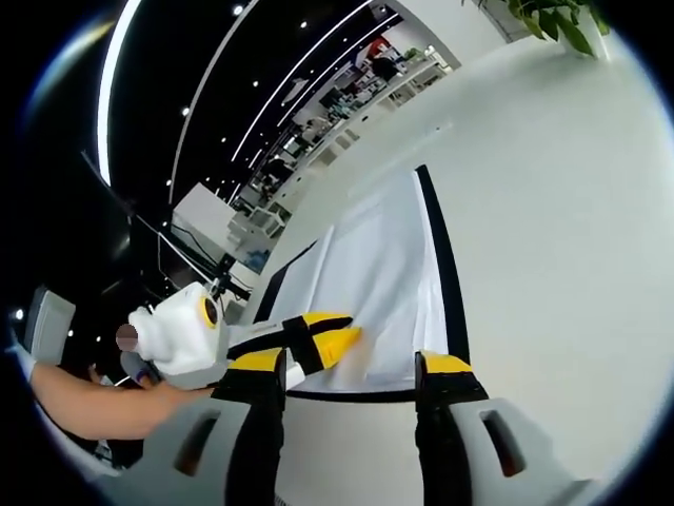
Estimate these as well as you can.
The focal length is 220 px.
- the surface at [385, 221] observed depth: 0.29 metres
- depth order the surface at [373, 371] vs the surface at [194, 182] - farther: the surface at [194, 182]
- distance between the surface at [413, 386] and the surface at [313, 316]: 0.12 metres
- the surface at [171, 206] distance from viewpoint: 3.59 metres
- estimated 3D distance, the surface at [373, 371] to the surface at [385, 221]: 0.19 metres
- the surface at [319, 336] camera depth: 0.19 metres
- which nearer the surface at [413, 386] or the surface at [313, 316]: the surface at [413, 386]
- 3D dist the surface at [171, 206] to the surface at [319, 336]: 5.19 metres
